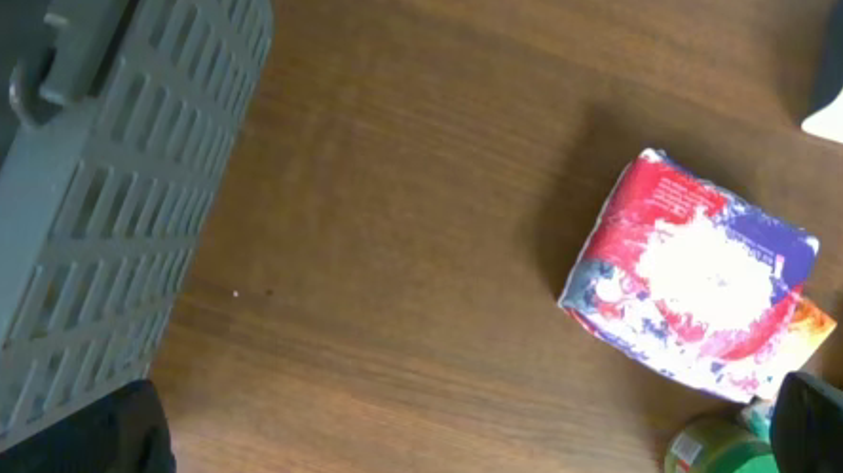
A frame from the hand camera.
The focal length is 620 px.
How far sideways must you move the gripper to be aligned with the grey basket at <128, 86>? left by 121 mm
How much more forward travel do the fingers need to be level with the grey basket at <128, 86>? 137 mm
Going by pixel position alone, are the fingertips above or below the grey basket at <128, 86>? below
